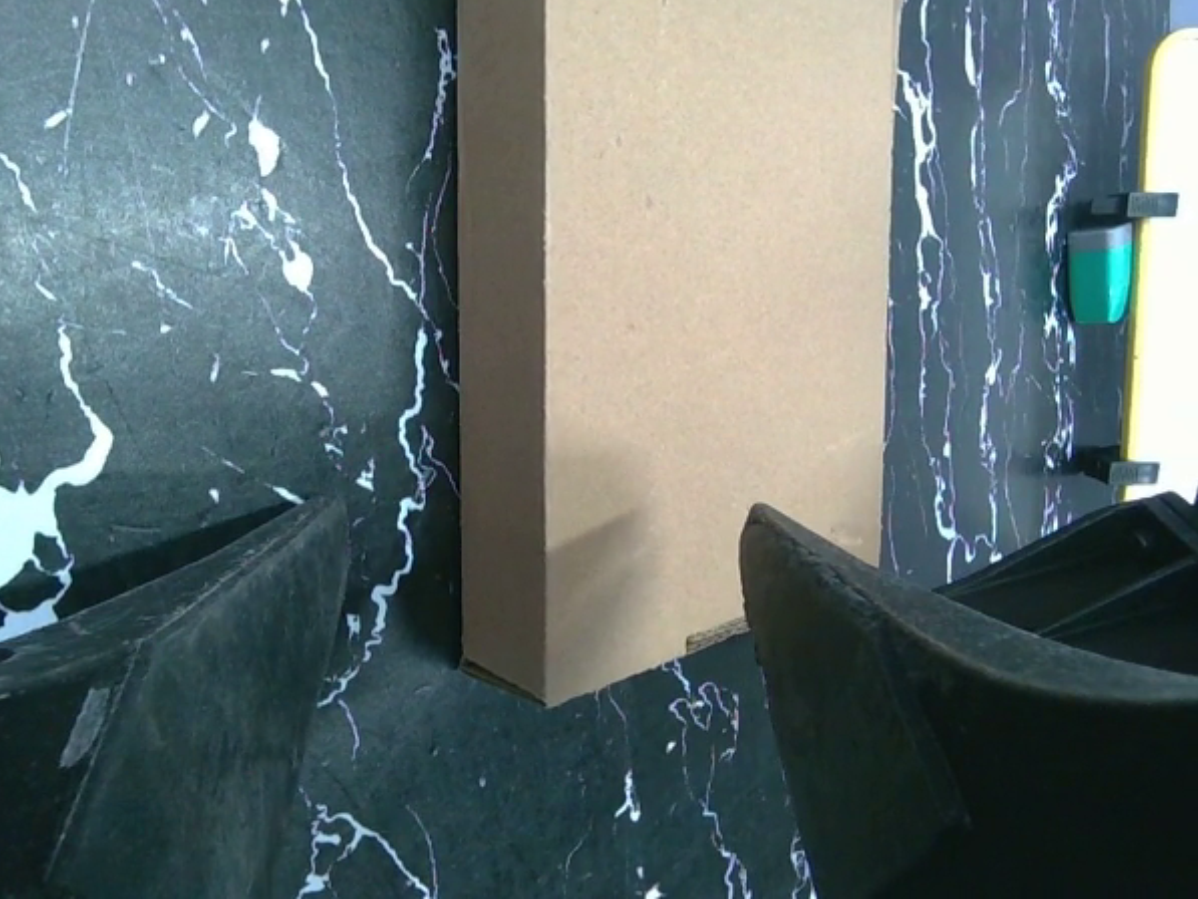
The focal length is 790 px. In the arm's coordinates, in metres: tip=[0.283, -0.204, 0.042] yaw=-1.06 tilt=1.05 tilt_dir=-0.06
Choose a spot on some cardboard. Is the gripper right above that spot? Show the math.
Cardboard: pixel (675, 97)
Spot straight below the gripper: (536, 522)
Gap right in the picture ≈ 0.033 m
Gap up in the picture ≈ 0.085 m
Picture right, in the arm's axes = (cos(yaw), sin(yaw)) = (cos(-1.06), sin(-1.06)) = (0.489, -0.872)
Picture up, in the arm's axes = (-sin(yaw), cos(yaw)) = (0.872, 0.489)
Move = gap right · picture right + gap up · picture up = 0.033 · (0.489, -0.872) + 0.085 · (0.872, 0.489) = (0.090, 0.013) m
Target = tip + move = (0.283, -0.204) + (0.090, 0.013) = (0.373, -0.191) m
Distance to move = √(0.090² + 0.013²) = 0.091 m
Lined up (within 0.02 m)? 0.091 ≥ 0.02, so no
